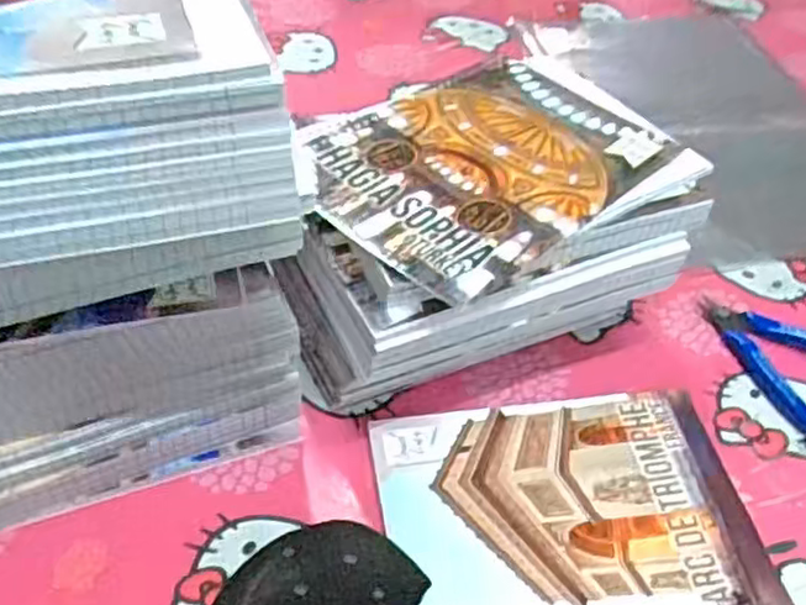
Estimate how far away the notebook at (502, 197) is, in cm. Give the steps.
Edges: (297, 129), (710, 204)
Real size ~ 24.0 cm
Apparent size = sqrt((710 - 297)**2 + (204 - 129)**2) = 420 px
Focal length ~ 790 px
Depth = focal length * real size / apparent size = 790 * 24.0 / 420 = 45.1 cm
